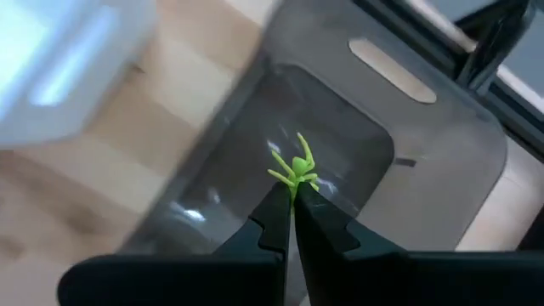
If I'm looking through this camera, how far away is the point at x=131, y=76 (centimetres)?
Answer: about 19.1 cm
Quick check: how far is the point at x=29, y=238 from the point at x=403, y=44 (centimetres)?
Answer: about 29.7 cm
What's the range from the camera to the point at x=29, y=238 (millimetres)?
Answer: about 186 mm
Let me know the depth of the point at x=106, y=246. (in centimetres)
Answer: about 19.2 cm
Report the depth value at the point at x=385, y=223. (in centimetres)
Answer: about 20.9 cm
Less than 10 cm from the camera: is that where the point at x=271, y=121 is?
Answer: nope
